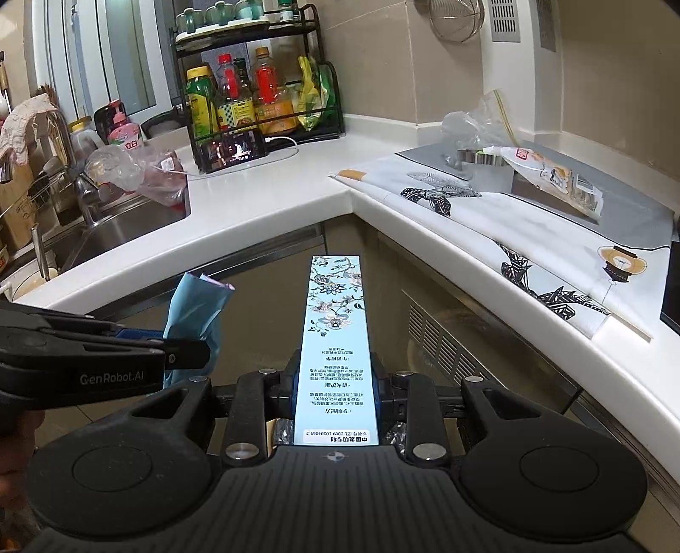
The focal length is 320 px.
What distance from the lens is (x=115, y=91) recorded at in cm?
69.9

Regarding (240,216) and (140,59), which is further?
(140,59)

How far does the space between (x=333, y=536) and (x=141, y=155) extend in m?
0.886

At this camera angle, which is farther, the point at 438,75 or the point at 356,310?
the point at 438,75

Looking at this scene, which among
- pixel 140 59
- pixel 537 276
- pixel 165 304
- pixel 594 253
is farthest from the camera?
pixel 140 59

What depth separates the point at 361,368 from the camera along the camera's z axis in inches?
4.37

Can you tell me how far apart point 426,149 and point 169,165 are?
0.604m

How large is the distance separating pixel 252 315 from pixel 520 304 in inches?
15.84

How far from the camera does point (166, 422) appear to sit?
6.2 centimetres

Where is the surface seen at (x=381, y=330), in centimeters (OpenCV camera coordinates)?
(8.7, 9.2, 61.6)

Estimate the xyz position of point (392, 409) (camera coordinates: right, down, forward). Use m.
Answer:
(0.018, 0.040, 0.095)

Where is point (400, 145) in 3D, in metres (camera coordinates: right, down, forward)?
(0.143, -0.307, 0.653)

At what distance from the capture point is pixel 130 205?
0.699m

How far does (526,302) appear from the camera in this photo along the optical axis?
0.231 metres

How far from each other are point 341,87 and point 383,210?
58.6cm

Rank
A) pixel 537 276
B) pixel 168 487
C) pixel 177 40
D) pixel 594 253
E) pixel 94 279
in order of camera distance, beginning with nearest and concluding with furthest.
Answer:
pixel 168 487 → pixel 537 276 → pixel 594 253 → pixel 94 279 → pixel 177 40

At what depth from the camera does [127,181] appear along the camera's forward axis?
538mm

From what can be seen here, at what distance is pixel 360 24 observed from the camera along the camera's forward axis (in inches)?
22.49

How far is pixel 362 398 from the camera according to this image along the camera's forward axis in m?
0.099

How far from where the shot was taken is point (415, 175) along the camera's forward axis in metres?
0.457

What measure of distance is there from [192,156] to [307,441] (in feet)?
3.107

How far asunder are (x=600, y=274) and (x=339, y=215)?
37.6cm

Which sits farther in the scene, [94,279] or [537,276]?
[94,279]
